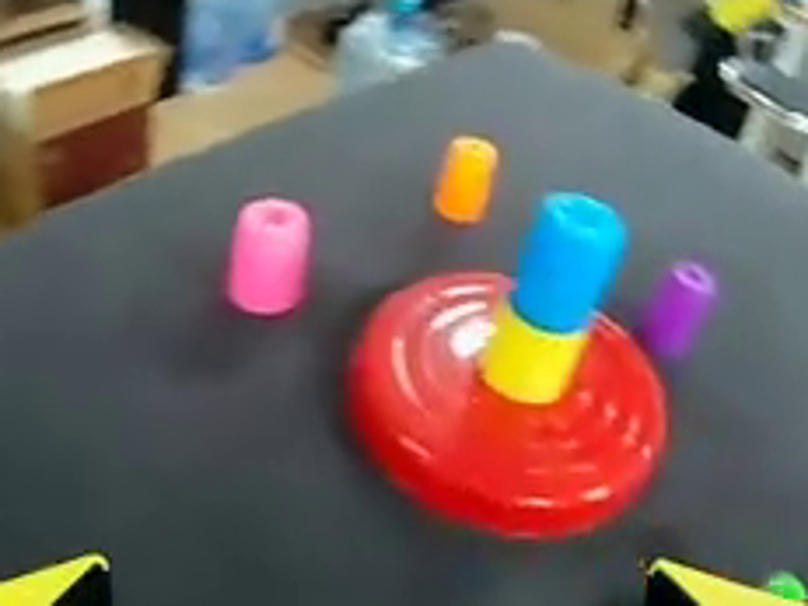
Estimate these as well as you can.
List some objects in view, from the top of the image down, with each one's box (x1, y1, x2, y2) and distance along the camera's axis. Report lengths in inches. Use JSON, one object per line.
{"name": "blue cylinder", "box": [511, 193, 626, 336], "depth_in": 12.7}
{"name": "pink cylinder", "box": [227, 196, 311, 315], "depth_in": 15.8}
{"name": "purple cylinder", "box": [637, 259, 717, 364], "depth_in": 17.6}
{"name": "red round plate", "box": [350, 273, 668, 539], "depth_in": 13.4}
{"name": "yellow cylinder", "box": [479, 305, 588, 406], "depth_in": 14.2}

